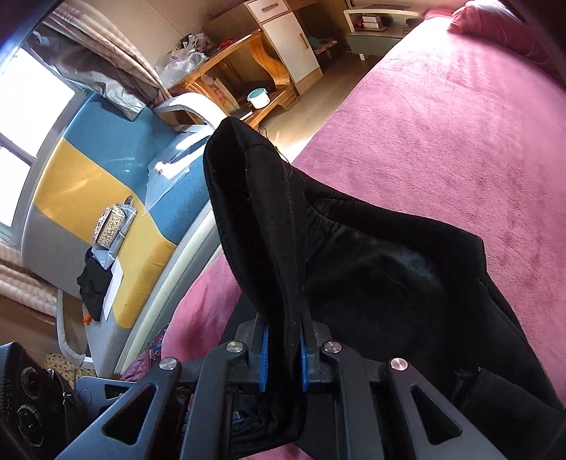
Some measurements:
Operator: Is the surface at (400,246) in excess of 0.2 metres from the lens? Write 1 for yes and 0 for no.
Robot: 0
